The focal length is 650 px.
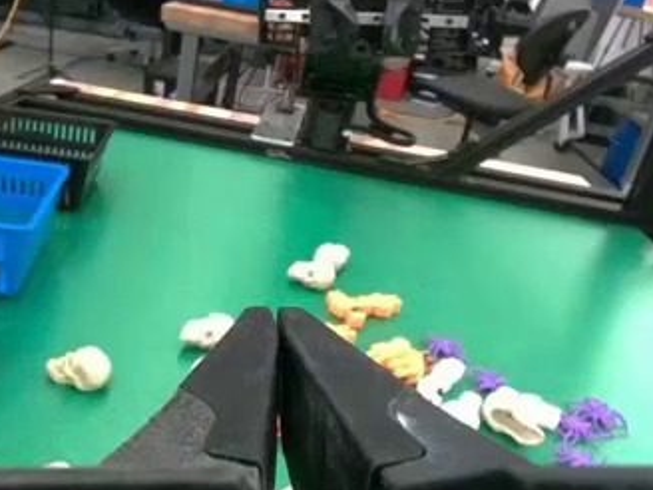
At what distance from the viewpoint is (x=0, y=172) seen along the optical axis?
1.450 feet

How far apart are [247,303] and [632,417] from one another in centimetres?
24.9

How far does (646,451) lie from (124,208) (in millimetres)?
421

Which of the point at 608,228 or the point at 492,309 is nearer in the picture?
the point at 492,309

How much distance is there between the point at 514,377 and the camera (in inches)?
17.59

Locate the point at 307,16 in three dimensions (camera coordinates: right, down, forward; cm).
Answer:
(-1.9, -20.8, 59.0)

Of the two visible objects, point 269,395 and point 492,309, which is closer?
point 269,395

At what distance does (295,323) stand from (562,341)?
44.7 centimetres

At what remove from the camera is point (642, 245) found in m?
0.74

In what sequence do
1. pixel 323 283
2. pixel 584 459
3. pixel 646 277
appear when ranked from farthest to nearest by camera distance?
pixel 646 277 → pixel 323 283 → pixel 584 459

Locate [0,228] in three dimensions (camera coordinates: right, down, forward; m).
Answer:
(-0.196, -0.010, 0.363)

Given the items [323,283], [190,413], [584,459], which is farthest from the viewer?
[323,283]

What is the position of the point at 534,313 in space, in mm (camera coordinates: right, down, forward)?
(158, 53, 538)

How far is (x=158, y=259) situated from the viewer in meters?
0.49

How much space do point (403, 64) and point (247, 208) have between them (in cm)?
19.1

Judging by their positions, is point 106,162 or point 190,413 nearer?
point 190,413

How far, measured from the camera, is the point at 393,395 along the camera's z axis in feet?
0.25

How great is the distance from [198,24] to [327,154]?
1.29 meters

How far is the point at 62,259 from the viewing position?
1.489 feet

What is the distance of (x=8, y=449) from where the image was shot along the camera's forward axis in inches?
10.95

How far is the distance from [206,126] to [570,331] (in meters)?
0.47

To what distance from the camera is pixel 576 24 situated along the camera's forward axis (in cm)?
208.8

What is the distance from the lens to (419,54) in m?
0.59
